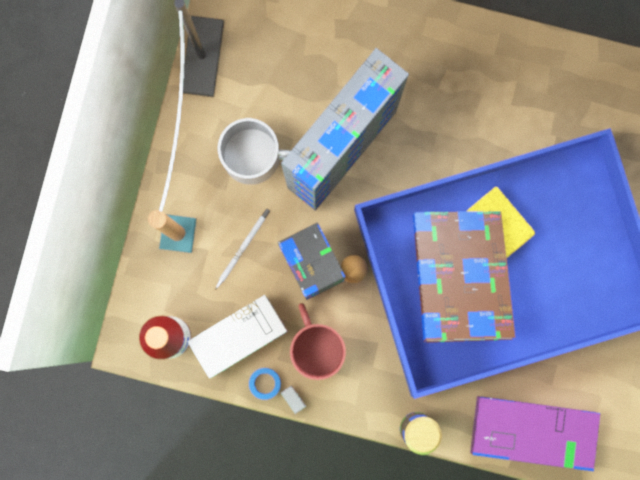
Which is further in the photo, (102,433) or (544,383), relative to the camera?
(102,433)

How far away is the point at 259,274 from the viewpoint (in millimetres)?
1980

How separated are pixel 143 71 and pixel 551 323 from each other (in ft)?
2.492

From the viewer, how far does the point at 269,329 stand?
1900 mm

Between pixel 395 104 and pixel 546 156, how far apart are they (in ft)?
0.918

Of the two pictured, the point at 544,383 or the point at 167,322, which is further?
the point at 544,383

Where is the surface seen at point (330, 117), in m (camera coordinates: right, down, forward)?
(0.014, -0.162, 1.694)

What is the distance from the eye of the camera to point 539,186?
198.6cm

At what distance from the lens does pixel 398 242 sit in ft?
6.496

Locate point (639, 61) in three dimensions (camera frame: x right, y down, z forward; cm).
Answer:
(49.9, -27.9, 200.3)

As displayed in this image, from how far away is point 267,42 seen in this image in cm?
200.6

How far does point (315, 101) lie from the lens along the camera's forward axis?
6.559 feet

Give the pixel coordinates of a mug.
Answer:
(316,349)

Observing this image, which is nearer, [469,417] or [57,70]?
[469,417]

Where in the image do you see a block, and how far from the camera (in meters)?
(293, 399), 1.940 meters

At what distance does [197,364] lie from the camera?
1.970 m

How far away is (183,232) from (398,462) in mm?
1071

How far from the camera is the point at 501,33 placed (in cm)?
200.7

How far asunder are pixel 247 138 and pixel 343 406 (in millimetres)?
440
